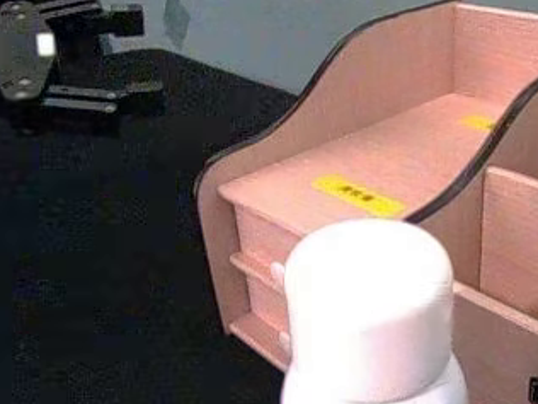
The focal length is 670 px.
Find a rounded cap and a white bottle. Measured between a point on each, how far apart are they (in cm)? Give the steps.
Rounded cap: pixel (368, 283), depth ≈ 13.3 cm
White bottle: pixel (375, 396), depth ≈ 13.8 cm
Gap across the image ≈ 2.4 cm
Depth gap = 13.8 − 13.3 = 0.5 cm
Total distance = √(gap across the image² + depth gap²) = √(2.4² + 0.5²) = 2.5 cm
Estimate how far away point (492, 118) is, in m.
0.374
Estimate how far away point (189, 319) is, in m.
0.364
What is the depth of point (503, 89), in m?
0.384
